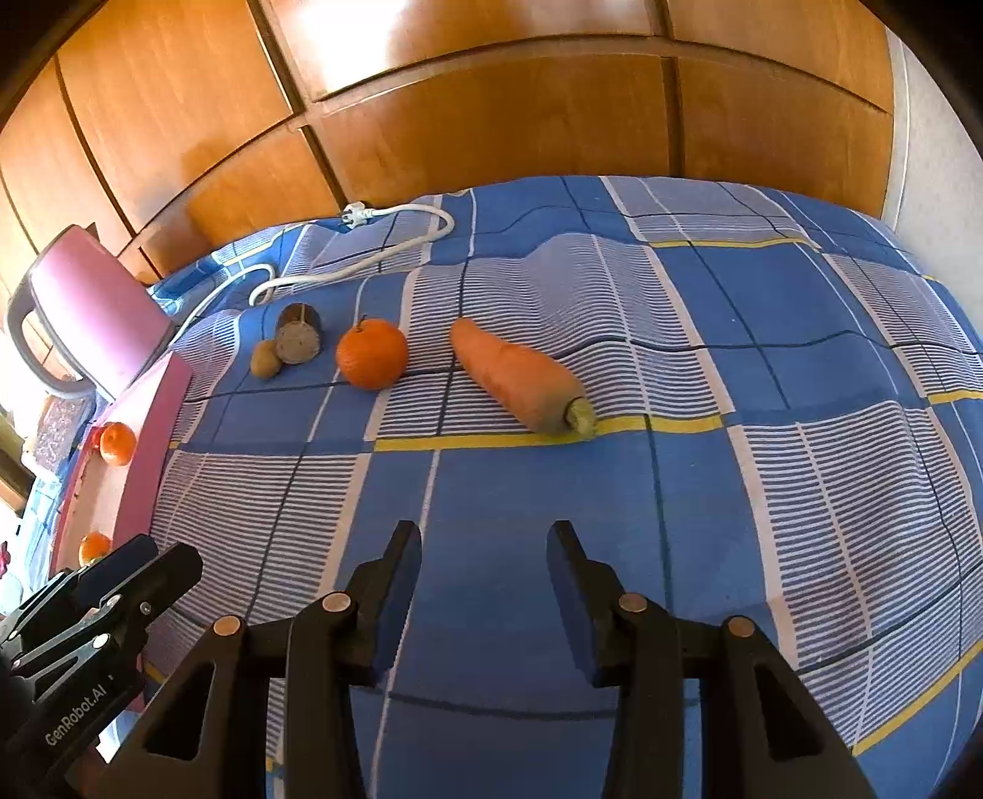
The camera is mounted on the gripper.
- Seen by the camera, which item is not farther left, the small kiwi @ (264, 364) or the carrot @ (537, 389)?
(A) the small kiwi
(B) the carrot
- (B)
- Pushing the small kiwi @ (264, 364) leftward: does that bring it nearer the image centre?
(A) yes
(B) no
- (B)
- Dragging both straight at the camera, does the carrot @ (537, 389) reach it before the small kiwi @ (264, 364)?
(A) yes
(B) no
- (A)
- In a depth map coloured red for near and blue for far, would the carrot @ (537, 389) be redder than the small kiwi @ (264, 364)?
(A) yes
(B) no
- (A)
